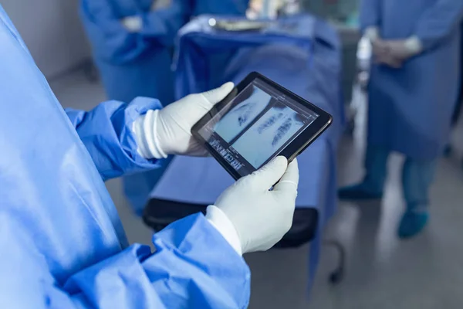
In this image, is the tablet computer narrower than 70 mm? (Y/N)
Answer:
N
How long is the tablet computer at its longest point? Answer in millimeters.
Answer:
189 mm
I need the width of the white latex glove at 176,125. Answer in millimeters.
Answer:
92 mm
